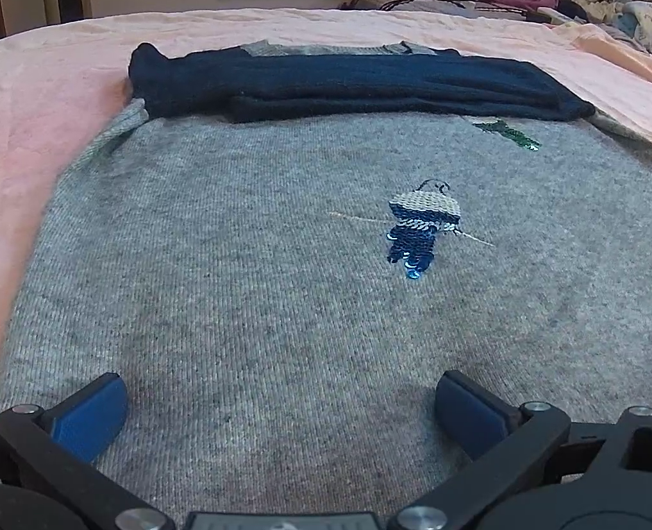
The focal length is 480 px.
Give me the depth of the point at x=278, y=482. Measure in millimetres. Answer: Around 121 mm.
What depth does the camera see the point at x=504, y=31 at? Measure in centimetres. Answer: Around 65.8 cm.
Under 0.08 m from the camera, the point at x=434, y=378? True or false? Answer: False.
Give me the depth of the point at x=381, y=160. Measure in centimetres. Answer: Around 27.2 cm.
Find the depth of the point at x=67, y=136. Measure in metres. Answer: Around 0.283 m.
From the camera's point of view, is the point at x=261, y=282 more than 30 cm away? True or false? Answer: False.
